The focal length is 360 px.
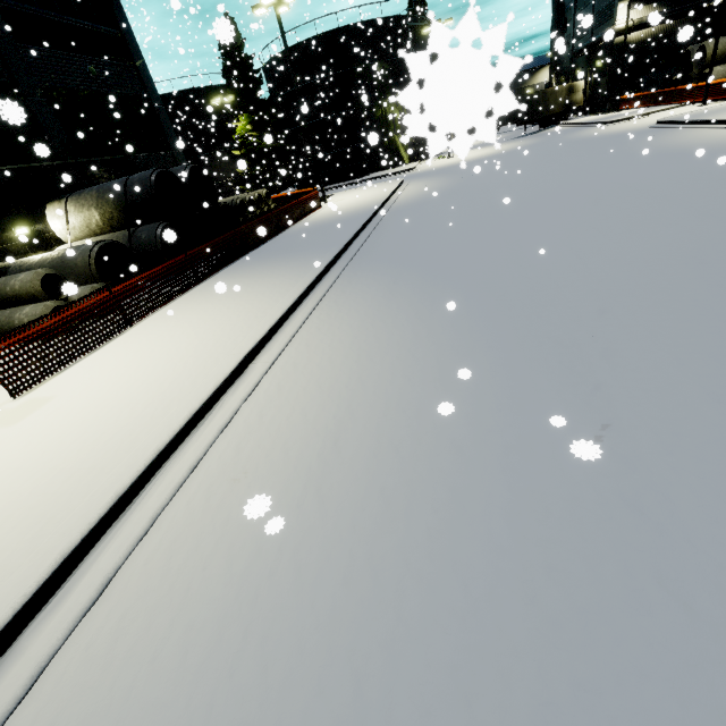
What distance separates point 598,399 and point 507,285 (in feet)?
11.5

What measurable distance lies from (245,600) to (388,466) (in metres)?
1.62

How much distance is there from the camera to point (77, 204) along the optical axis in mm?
14539

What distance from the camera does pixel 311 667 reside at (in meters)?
2.32

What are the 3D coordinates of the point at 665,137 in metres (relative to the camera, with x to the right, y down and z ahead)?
(14.41, -10.73, 17.30)

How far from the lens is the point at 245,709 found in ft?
7.29

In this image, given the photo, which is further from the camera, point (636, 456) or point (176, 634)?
point (636, 456)

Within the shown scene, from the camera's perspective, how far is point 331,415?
453 cm

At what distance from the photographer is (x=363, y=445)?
156 inches

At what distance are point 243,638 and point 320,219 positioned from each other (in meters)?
17.7

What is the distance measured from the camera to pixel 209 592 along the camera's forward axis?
2895mm

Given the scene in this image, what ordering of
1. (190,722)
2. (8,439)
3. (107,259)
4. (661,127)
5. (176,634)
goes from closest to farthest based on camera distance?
(190,722)
(176,634)
(8,439)
(107,259)
(661,127)

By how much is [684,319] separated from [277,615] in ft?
18.5

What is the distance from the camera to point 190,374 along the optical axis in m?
5.86

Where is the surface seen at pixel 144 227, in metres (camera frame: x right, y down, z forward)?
(-8.39, -5.21, 13.95)

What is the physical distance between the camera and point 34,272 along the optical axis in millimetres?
10172

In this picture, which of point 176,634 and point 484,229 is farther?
point 484,229

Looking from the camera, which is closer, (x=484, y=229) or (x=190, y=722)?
(x=190, y=722)

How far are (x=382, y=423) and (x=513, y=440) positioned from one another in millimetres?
1401

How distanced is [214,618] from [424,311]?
17.3 feet

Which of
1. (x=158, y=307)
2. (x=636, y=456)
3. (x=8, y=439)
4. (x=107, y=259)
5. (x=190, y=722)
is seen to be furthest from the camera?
(x=107, y=259)

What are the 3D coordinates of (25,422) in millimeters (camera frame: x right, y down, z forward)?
(-5313, 938, 5715)

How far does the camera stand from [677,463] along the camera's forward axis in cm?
295
